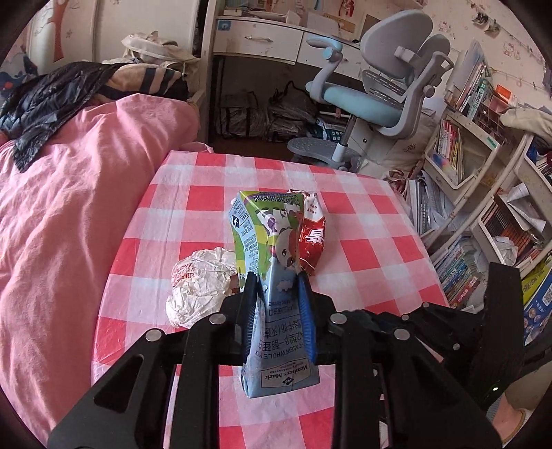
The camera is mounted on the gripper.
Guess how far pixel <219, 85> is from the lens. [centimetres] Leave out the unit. 118.0
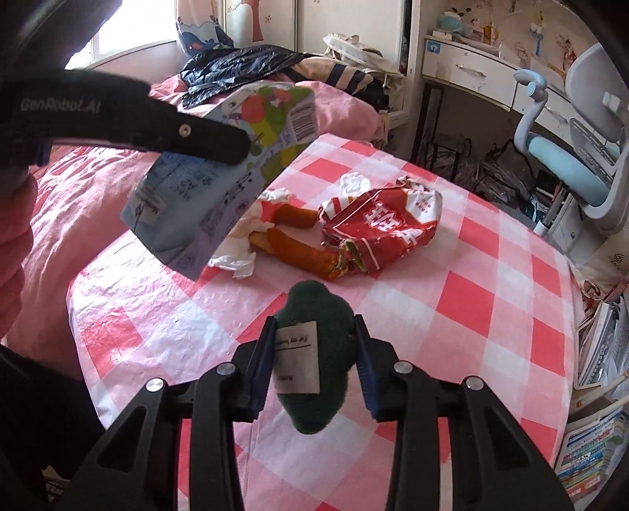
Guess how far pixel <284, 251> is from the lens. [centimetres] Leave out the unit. 20.3
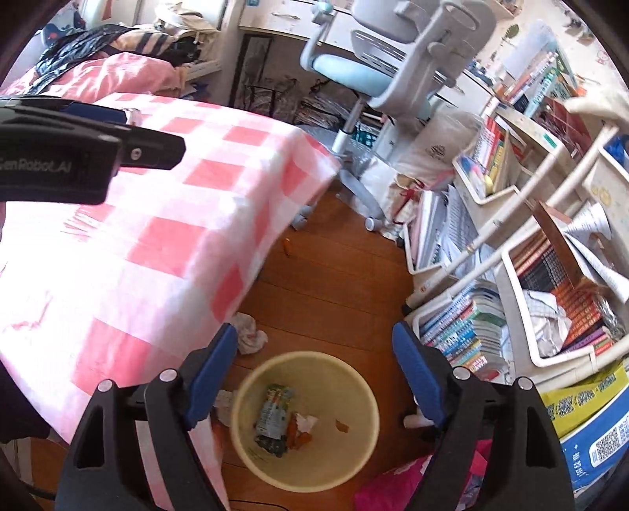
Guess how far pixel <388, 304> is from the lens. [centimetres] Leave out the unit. 76.9
